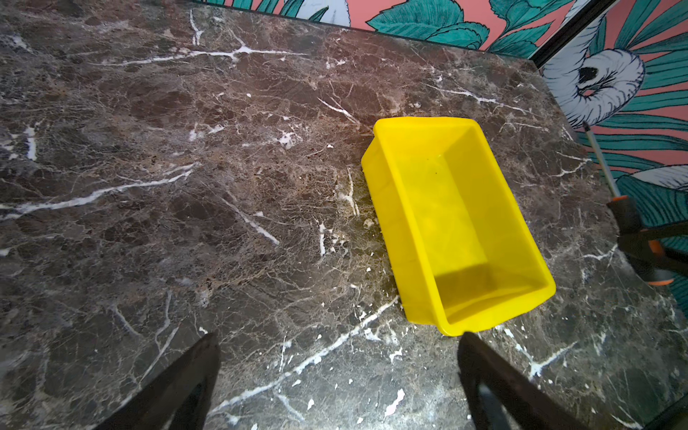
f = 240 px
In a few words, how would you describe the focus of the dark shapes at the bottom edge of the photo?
Blurred and out of focus.
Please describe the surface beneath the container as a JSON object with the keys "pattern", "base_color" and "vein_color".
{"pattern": "marbled", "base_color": "dark brown-grey", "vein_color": "white"}
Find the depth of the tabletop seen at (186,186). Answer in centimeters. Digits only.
27.9
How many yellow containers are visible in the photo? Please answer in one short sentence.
There is one yellow container visible.
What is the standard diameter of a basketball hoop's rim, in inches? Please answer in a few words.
18 inches.
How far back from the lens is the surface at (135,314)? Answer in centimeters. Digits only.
22.5
